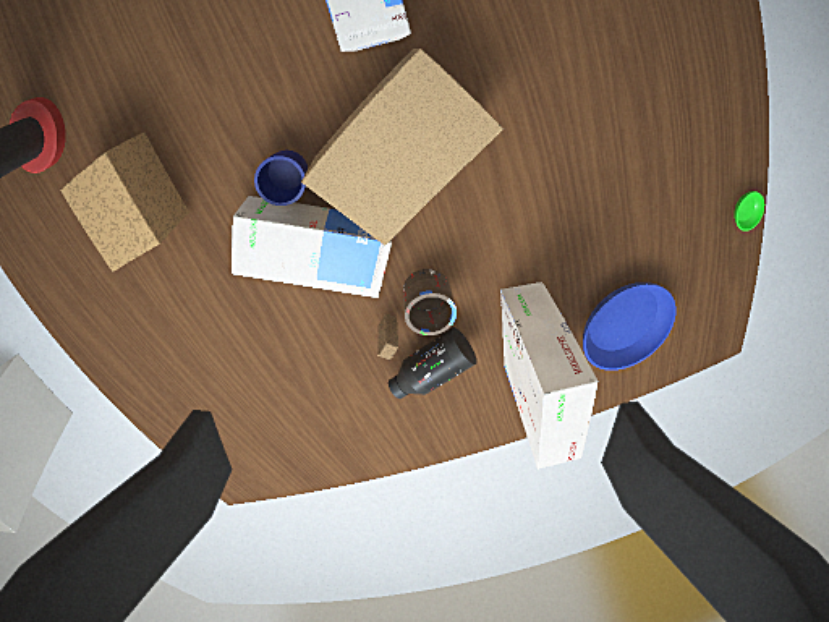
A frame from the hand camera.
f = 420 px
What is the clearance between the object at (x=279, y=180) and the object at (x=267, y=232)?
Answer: 0.3 in.
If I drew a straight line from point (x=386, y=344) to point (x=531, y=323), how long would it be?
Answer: 6.4 in.
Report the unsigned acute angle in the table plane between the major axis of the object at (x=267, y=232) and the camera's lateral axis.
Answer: 14°.
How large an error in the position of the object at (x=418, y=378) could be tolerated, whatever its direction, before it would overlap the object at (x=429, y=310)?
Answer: 1.1 in.
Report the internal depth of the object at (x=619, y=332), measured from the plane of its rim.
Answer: 0.9 in.
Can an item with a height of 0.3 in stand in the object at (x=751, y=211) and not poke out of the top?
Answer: Yes.
